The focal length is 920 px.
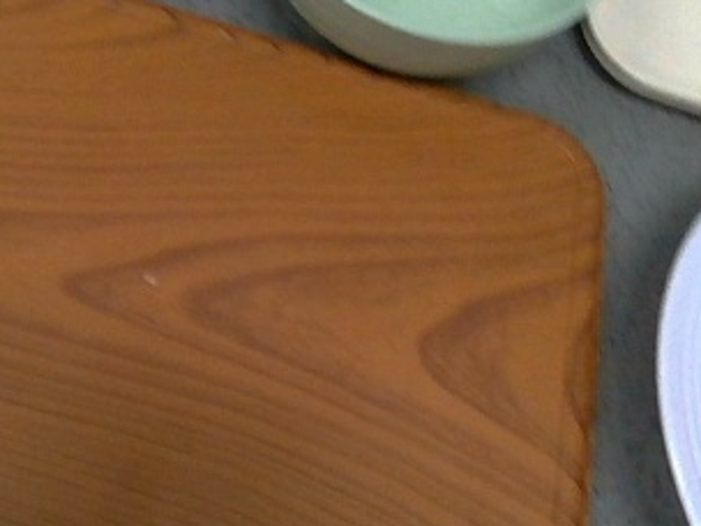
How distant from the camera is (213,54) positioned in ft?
1.090

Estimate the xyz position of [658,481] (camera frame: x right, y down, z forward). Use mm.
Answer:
(100, 71, 318)

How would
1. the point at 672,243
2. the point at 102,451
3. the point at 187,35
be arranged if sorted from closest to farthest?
1. the point at 102,451
2. the point at 187,35
3. the point at 672,243

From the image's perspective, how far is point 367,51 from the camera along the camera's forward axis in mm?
327

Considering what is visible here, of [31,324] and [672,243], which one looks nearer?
[31,324]

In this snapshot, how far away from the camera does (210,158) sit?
12.41 inches

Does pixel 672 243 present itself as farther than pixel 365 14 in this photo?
Yes

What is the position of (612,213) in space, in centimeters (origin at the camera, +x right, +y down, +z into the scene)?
(9.9, -1.9, 36.2)

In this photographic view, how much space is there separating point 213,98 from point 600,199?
14.8 cm

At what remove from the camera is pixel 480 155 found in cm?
34.6

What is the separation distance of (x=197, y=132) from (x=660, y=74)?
19.9 centimetres

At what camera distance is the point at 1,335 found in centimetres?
27.1

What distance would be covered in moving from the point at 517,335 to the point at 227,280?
100mm

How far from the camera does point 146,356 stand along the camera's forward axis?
0.921 ft

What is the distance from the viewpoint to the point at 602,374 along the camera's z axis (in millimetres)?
330

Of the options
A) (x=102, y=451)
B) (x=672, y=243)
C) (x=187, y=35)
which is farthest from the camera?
(x=672, y=243)

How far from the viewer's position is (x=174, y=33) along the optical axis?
33.1 centimetres

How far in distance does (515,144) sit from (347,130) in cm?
6.5

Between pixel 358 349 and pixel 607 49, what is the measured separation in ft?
0.573

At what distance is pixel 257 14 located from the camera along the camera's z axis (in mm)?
357

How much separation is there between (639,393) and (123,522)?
18.0 centimetres

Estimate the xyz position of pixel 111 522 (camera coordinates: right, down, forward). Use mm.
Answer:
(-68, 73, 259)

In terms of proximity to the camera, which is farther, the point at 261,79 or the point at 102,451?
the point at 261,79
